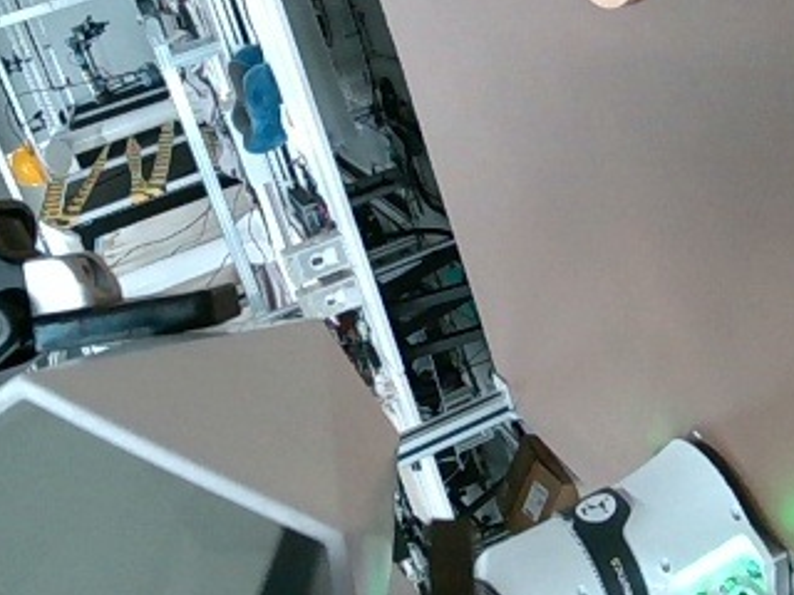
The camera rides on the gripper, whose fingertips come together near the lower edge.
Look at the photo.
Q: How far should I advance the hand so its fingertips are level with the cup at pixel (8, 566)? I need it in mm.
A: 6 mm
Q: How far apart sideways are the gripper tips and the cup at pixel (8, 566), and in what direction? I need it in mm.
A: left 65 mm
